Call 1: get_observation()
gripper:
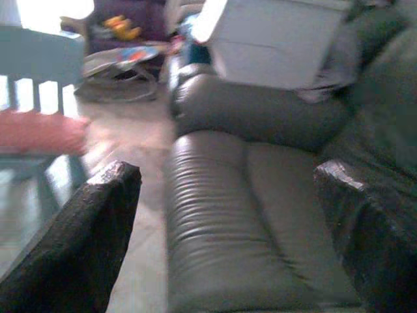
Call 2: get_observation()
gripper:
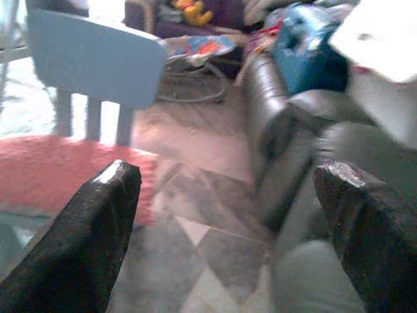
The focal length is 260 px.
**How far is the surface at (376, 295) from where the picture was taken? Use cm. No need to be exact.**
7

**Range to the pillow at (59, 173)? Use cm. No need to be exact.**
59

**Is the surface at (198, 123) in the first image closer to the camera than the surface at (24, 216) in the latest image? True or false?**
false

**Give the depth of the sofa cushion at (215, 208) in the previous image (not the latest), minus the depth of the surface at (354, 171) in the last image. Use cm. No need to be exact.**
49

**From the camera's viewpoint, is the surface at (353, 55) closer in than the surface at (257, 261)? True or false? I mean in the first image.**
false

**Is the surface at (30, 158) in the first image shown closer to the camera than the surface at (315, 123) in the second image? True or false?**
false

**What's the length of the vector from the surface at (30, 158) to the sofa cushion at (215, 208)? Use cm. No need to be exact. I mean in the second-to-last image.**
68

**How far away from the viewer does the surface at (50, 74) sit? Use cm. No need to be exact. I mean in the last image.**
67

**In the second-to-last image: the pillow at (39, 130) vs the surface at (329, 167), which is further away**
pillow at (39, 130)

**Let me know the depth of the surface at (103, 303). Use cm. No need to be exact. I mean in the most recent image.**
7

